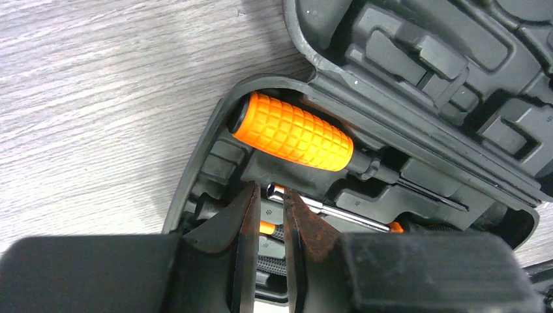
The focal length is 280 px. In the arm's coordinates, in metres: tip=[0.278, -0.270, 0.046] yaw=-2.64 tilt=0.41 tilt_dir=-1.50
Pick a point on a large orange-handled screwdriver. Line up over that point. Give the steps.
Large orange-handled screwdriver: pixel (271, 125)
Going straight down, the gripper lands at: (267, 182)
Error right in the image ≈ 0.000 m
Error up in the image ≈ 0.039 m
Image right, in the arm's axes = (cos(yaw), sin(yaw)) = (cos(-2.64), sin(-2.64)) = (-0.877, -0.481)
Image up, in the arm's axes = (-sin(yaw), cos(yaw)) = (0.481, -0.877)
Move = error right · image right + error up · image up = 0.000 · (-0.877, -0.481) + 0.039 · (0.481, -0.877) = (0.019, -0.034) m
Target = tip + move = (0.278, -0.270) + (0.019, -0.034) = (0.297, -0.304) m
Distance to move = √(0.019² + (-0.034)²) = 0.039 m
Lined up already (within 0.02 m)? 0.039 ≥ 0.02, so no
